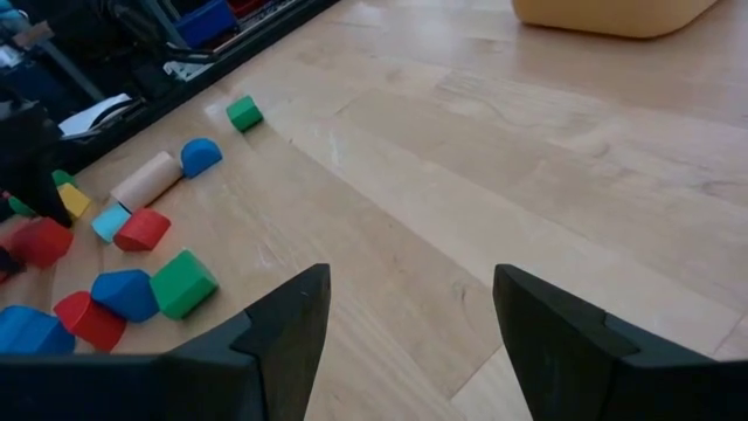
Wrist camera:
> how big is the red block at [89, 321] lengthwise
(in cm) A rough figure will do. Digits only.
4
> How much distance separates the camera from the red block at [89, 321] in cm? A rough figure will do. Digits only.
23
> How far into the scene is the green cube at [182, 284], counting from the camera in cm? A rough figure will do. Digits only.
23
